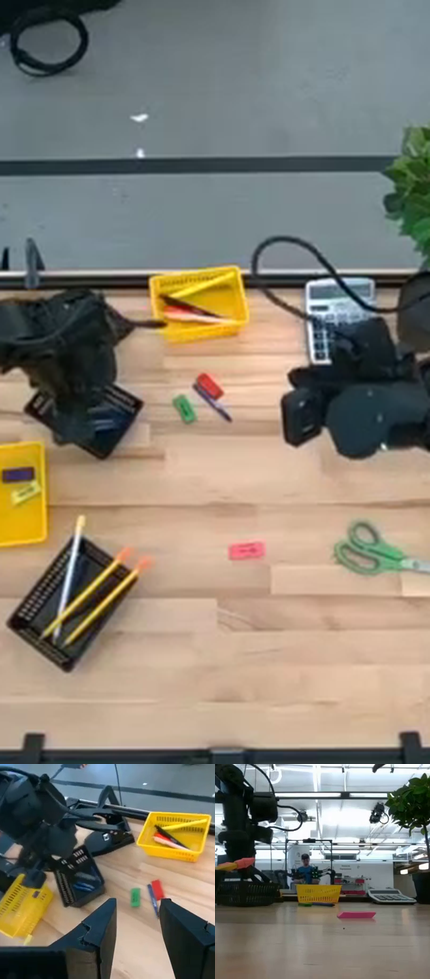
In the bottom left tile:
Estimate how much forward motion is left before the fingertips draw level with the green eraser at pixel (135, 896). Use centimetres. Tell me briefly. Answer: 31.4cm or so.
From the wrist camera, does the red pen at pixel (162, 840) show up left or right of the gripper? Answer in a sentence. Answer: That's right.
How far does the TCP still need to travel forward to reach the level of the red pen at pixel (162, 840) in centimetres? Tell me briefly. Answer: 40.6cm from the fingertips.
